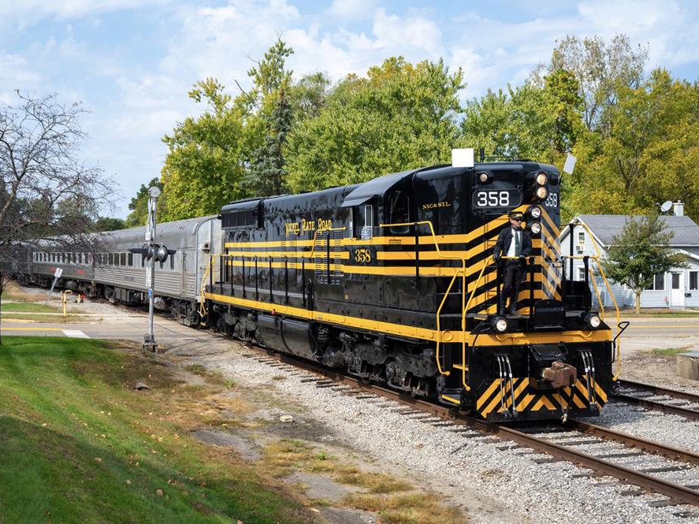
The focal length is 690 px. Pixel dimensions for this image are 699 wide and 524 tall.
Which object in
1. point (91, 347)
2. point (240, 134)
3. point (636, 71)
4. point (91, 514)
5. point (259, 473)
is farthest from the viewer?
point (636, 71)

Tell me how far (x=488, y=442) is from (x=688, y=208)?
46461 millimetres

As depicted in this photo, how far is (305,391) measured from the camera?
13.7 m

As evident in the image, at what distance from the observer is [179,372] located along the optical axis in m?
16.3

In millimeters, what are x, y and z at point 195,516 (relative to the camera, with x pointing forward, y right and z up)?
(6363, -1419, -2338)

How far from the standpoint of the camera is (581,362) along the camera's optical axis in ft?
33.9

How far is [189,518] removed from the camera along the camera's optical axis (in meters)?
6.29

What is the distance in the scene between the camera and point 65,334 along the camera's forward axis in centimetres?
2159

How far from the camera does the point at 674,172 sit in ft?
154

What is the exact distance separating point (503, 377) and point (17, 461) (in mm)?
6245

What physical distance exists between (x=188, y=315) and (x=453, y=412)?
1535 cm

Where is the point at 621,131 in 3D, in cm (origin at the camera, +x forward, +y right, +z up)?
(4957, 1949, 938)

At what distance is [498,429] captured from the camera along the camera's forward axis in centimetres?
1020

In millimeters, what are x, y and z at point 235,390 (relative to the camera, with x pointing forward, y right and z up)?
(14108, -2328, -2616)

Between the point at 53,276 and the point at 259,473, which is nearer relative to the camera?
the point at 259,473

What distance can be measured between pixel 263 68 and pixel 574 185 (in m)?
22.8

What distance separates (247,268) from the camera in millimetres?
18961

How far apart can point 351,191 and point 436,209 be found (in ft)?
9.61

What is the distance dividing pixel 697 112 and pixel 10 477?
6077cm

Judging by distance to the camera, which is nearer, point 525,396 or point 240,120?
point 525,396

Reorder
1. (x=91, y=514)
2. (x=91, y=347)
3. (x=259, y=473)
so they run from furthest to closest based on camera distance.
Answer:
(x=91, y=347)
(x=259, y=473)
(x=91, y=514)

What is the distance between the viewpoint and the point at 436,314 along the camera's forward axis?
33.7ft

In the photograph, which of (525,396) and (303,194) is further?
(303,194)
